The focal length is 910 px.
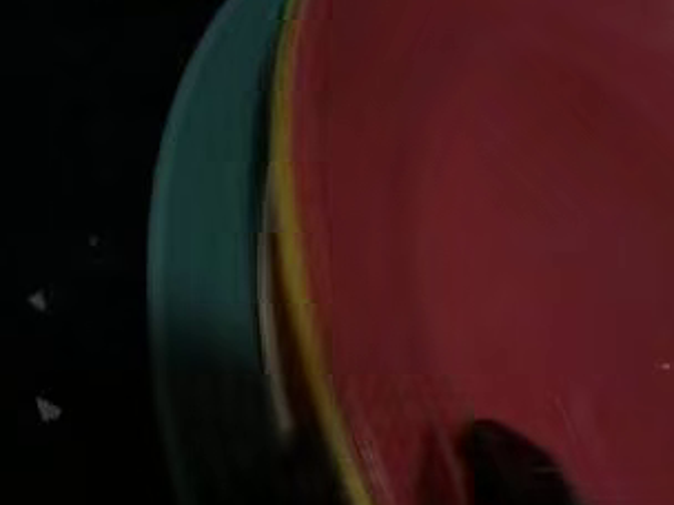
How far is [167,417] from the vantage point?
0.104 m

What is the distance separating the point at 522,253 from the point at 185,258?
77 millimetres

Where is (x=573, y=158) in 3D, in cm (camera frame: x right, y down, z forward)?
(5.0, -2.0, 19.6)

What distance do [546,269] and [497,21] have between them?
0.164 feet

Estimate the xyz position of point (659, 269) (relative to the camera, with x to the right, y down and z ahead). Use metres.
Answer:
(0.071, 0.004, 0.200)

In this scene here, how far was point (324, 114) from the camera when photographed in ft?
0.418

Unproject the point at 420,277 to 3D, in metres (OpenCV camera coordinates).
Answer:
(0.013, 0.004, 0.140)

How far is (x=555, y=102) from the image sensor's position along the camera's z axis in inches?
7.73

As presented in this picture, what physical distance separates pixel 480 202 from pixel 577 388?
38mm

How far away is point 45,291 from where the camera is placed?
0.471 feet

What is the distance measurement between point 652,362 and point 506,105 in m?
0.060

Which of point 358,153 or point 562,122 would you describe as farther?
point 562,122

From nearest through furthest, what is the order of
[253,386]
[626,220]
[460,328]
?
[253,386]
[460,328]
[626,220]

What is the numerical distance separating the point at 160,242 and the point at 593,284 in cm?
9.9

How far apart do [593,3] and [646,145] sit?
1.38 inches

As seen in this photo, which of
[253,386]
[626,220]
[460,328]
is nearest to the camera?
[253,386]

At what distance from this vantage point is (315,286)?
10.9cm

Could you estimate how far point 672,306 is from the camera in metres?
0.196

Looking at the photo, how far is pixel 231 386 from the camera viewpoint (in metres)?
0.106

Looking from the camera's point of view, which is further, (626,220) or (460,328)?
(626,220)

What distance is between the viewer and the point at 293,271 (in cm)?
10.9

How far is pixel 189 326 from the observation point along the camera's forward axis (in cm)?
10.9

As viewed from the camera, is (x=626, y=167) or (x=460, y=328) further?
(x=626, y=167)
